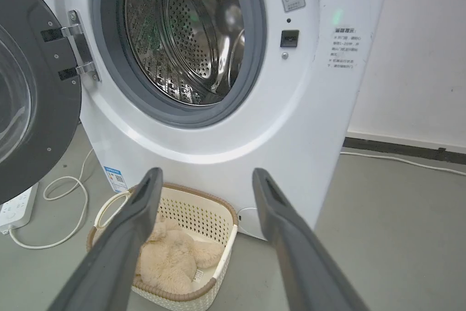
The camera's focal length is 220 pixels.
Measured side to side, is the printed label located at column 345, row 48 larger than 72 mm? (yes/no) No.
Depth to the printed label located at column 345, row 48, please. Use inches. 10.5 in.
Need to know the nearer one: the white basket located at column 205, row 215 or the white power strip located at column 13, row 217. The white basket.
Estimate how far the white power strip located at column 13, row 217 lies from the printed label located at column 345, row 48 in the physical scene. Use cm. 97.0 cm.
